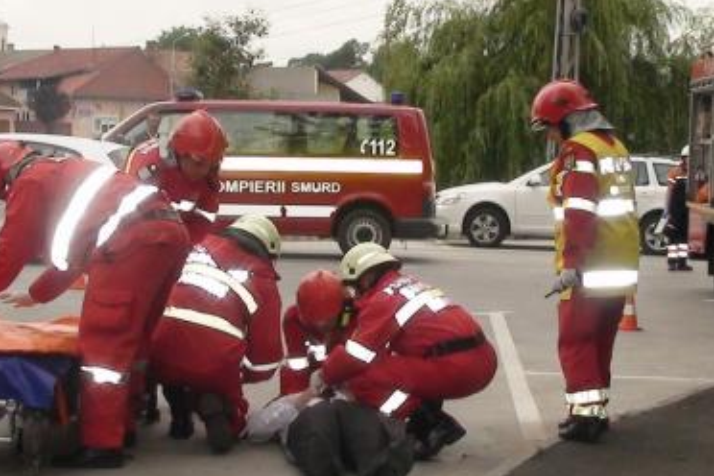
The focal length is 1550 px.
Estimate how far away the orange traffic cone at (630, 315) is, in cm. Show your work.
Edge pixels: (630, 296), (636, 331)
Actual size ≈ 32.0 cm
Apparent size = √((636 - 630)² + (331 - 296)²) = 36 px
Depth = focal length × actual size / apparent size = 1550 × 32.0 / 36 = 1377.8 cm
